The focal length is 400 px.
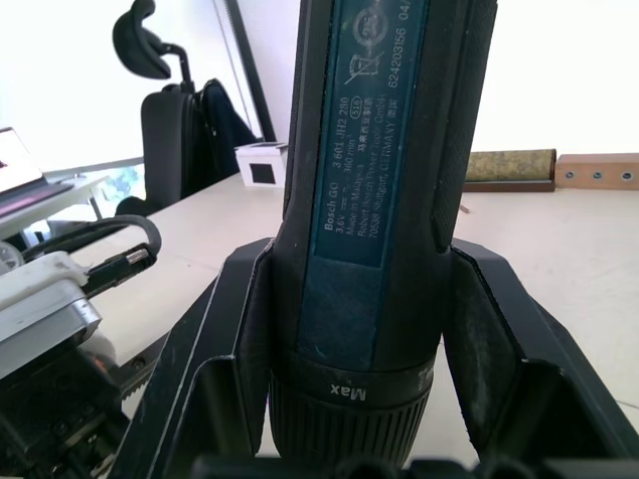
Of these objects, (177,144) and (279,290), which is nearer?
(279,290)

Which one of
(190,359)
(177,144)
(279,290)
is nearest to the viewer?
(190,359)

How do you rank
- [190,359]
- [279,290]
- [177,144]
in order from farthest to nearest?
[177,144]
[279,290]
[190,359]

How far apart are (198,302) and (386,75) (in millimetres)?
50

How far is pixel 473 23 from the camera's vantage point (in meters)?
0.062

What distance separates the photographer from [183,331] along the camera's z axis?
63 mm

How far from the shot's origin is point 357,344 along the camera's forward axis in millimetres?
75

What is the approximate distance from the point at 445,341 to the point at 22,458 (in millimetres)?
111

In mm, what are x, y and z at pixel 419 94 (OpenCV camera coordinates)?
(16, -24, 64)

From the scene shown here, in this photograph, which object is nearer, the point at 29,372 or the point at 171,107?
the point at 29,372

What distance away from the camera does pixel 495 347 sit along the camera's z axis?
0.062 metres

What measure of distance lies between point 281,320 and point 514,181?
51.5 centimetres

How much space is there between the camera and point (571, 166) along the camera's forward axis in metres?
0.478

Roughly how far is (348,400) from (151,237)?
0.093 metres

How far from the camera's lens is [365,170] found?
0.068 m

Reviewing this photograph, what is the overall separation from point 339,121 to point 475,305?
40 mm

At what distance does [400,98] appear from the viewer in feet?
0.212

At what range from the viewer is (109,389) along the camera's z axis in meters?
0.118

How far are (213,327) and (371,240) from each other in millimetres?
30

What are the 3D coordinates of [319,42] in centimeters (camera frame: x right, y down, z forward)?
(0.0, -3.4, 6.7)

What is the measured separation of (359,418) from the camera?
79 millimetres

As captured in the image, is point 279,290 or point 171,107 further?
point 171,107

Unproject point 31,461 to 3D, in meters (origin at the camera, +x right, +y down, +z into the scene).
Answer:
(-0.075, 0.058, 0.102)
